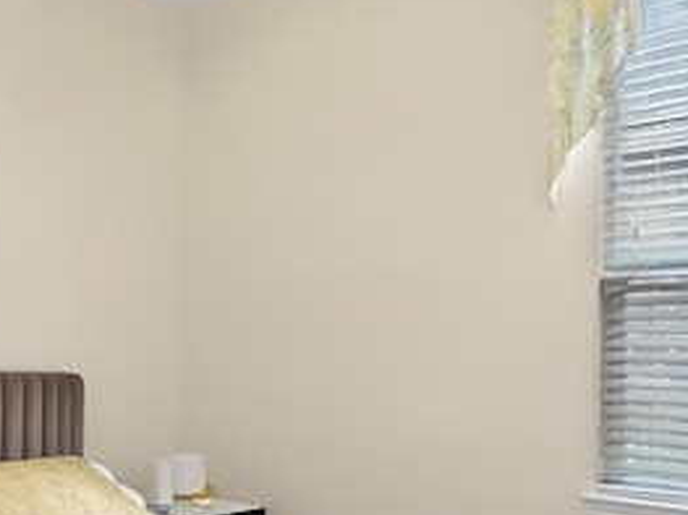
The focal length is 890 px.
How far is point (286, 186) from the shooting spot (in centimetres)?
411

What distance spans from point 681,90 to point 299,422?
79.8 inches

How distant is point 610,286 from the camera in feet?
10.6

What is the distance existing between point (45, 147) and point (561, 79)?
7.05ft

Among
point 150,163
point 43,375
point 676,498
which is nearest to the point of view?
point 676,498

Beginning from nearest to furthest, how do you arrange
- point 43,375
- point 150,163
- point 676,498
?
point 676,498 < point 43,375 < point 150,163

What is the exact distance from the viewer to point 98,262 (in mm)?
4047

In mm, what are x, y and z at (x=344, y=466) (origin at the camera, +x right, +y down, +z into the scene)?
(-6, 921, 3833)

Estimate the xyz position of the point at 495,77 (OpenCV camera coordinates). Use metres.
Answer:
(0.56, -0.67, 3.53)

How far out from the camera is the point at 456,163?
3.61 metres

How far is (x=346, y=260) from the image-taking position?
3888 mm

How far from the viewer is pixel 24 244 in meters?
3.73

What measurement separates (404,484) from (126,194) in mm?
1883

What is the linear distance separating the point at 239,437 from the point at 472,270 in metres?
1.45

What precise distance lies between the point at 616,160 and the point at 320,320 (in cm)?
140

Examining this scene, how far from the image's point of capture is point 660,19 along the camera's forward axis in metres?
3.23

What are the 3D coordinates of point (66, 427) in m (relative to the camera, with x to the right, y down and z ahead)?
(-1.20, 0.73, 3.67)

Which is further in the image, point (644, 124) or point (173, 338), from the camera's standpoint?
point (173, 338)

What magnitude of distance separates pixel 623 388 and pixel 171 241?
90.6 inches

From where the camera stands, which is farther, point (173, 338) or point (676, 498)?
point (173, 338)

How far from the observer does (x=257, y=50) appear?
4259 millimetres

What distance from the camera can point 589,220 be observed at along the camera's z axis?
326cm
